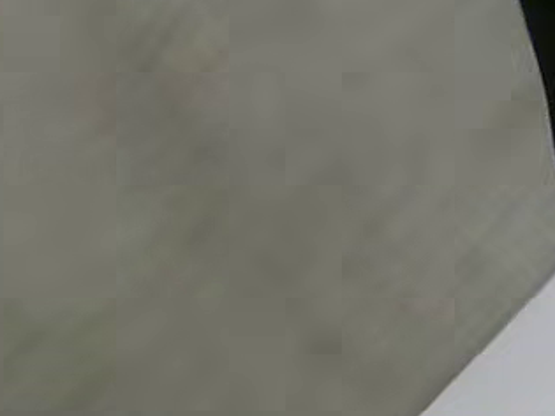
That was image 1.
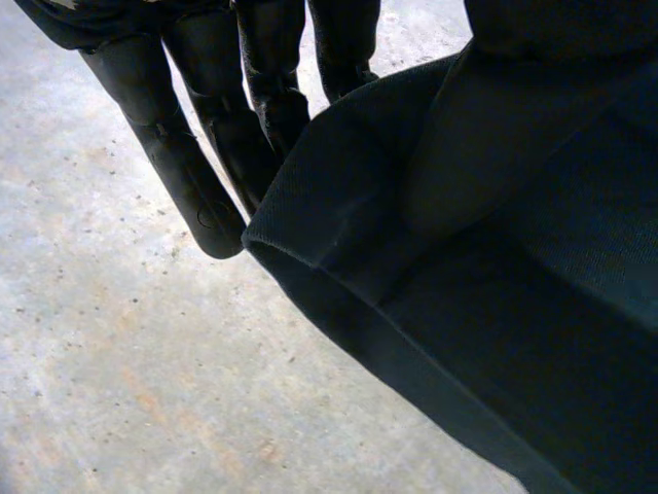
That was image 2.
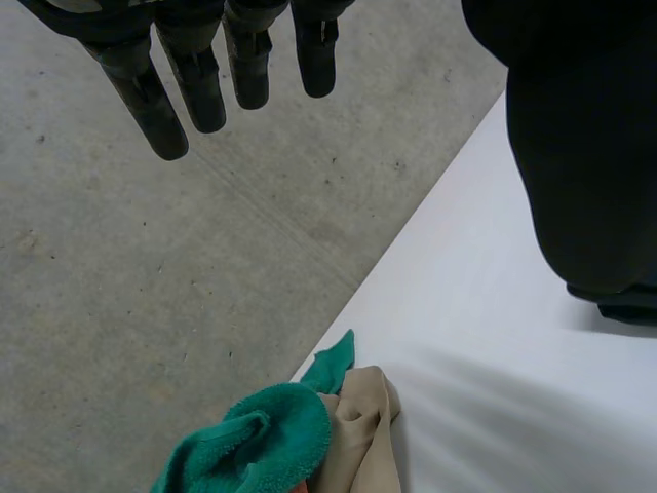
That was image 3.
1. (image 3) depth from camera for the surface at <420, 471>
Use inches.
11.3
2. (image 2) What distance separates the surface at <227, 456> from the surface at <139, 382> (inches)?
7.3
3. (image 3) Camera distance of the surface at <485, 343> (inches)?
12.9
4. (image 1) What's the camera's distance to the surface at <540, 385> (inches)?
23.5
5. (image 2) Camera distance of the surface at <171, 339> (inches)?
26.5
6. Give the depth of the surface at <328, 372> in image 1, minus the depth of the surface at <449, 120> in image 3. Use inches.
-4.6
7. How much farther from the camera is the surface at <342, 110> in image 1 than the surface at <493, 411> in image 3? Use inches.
15.8
